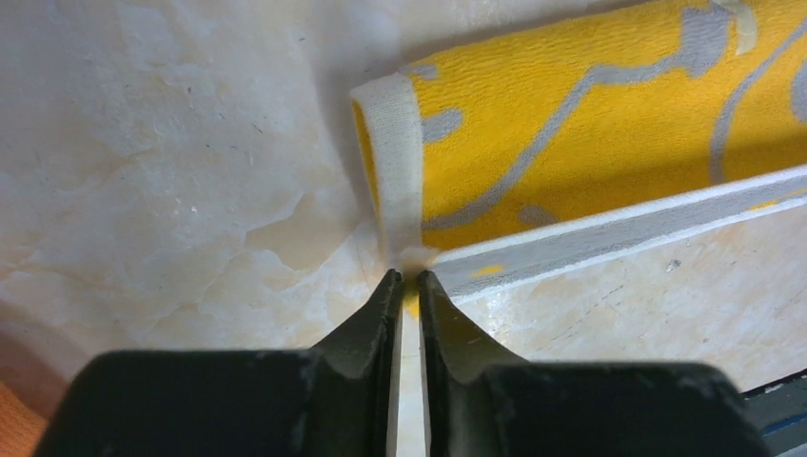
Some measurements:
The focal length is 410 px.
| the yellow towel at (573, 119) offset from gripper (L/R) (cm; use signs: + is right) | +6.1 |
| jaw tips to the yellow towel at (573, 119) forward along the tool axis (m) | 0.049 |
